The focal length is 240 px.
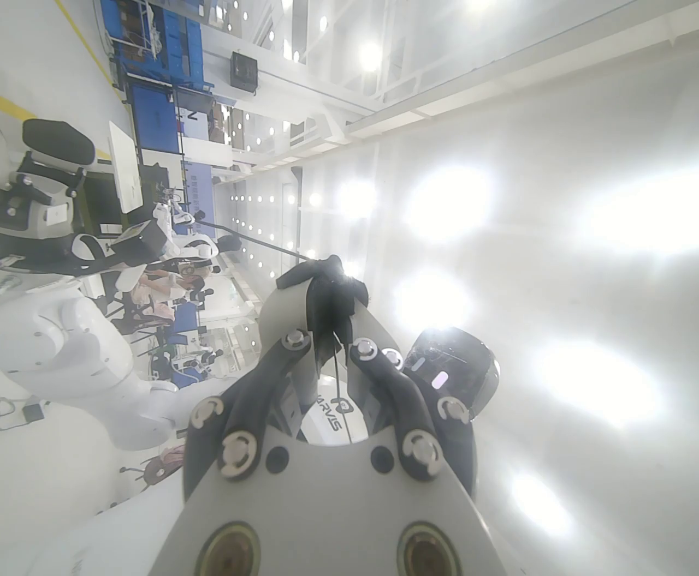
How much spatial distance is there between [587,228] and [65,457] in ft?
19.593

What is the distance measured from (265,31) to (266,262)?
17.225 ft

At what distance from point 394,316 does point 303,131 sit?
5079mm

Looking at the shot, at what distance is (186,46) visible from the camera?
417.9 cm

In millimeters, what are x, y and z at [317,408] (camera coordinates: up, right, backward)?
(-174, -27, -346)

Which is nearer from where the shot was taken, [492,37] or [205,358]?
[492,37]

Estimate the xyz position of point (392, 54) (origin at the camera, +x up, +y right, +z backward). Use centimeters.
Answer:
(447.7, 109.6, -470.8)

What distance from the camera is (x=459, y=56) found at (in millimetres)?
3889

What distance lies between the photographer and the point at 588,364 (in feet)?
10.358

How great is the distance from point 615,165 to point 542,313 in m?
1.980

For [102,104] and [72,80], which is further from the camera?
[102,104]

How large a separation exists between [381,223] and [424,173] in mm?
1256

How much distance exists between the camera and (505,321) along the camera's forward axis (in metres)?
3.983

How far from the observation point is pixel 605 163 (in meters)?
2.956

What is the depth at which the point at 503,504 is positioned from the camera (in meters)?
4.106

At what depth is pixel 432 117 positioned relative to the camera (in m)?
4.547

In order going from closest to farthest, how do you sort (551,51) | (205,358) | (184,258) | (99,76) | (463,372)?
(463,372) → (184,258) → (551,51) → (99,76) → (205,358)

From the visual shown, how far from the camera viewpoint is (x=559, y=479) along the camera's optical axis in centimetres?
352.2

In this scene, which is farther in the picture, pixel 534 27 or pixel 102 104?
pixel 102 104

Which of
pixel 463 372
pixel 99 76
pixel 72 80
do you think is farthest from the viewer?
pixel 99 76

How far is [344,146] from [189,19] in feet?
11.211

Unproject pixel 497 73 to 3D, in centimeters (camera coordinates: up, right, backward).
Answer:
(306.2, 232.3, -350.0)

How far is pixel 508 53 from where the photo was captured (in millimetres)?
3426
